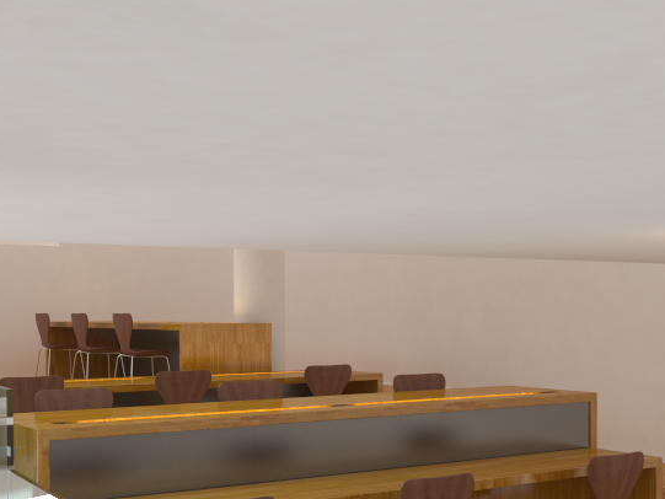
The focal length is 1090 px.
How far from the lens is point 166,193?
5.00 ft

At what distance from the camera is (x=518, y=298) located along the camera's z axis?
8800 mm

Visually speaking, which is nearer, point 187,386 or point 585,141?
point 585,141

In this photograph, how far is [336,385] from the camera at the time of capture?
7.71 m

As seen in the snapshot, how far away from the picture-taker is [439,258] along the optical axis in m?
9.70

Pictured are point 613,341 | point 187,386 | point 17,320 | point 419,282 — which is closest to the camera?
point 187,386

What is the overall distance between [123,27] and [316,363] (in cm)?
1087

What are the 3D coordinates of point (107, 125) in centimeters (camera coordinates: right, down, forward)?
(-20, -11, 98)

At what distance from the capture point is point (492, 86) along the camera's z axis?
795 millimetres

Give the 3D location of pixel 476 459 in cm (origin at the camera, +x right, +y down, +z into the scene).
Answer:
(75, 110, 563)

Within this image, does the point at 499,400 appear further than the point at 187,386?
No

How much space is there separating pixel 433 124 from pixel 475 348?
8.41 meters

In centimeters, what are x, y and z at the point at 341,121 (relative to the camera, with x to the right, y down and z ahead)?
(1, -11, 94)

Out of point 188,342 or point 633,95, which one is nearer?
point 633,95

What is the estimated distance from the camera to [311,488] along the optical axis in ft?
15.6

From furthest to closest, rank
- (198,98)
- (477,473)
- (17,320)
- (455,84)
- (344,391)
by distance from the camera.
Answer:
(17,320) → (344,391) → (477,473) → (198,98) → (455,84)

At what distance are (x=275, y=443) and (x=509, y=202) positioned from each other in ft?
11.7

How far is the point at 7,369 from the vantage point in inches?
439

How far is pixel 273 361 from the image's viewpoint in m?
9.09

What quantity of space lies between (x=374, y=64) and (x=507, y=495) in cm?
522

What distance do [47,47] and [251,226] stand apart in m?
1.42

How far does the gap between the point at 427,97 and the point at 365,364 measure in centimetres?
989

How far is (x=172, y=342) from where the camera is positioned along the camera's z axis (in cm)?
1012
